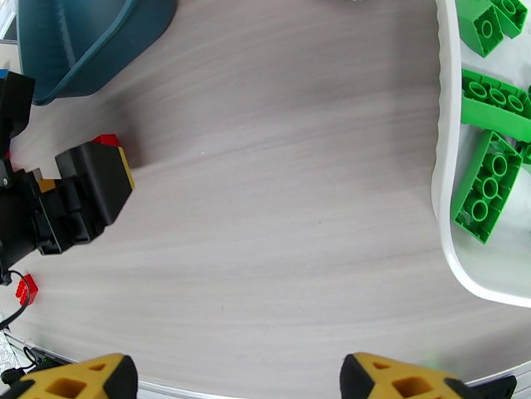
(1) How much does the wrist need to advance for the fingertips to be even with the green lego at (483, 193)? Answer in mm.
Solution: 71 mm
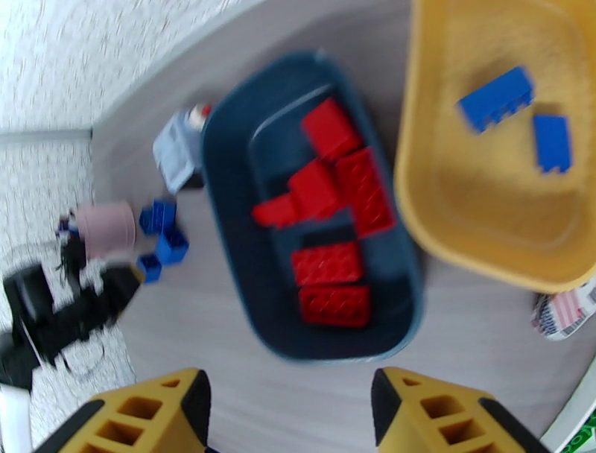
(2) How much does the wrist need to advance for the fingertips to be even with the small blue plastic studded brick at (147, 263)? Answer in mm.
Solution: 320 mm
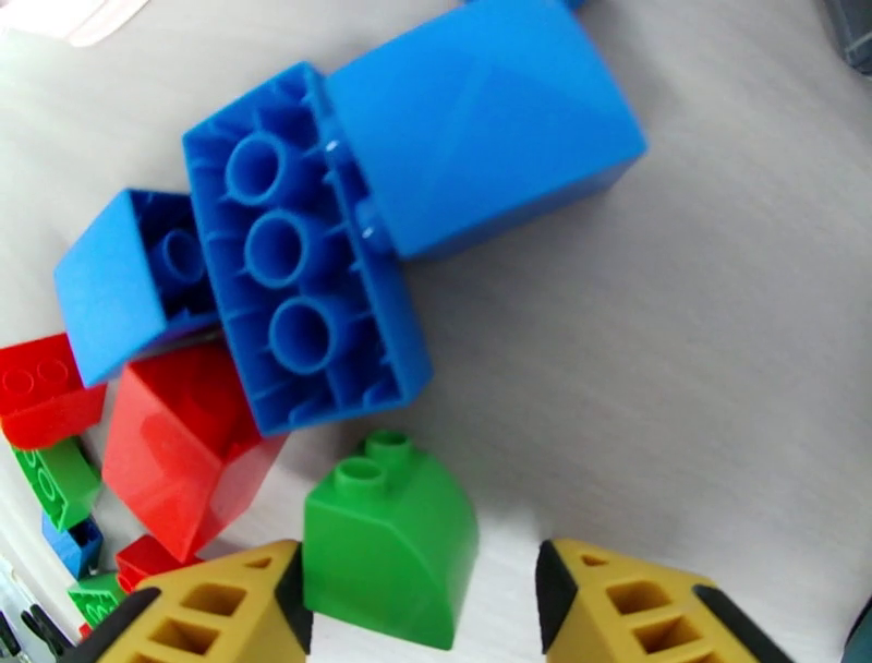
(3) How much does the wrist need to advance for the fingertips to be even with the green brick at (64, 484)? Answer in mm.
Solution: 20 mm
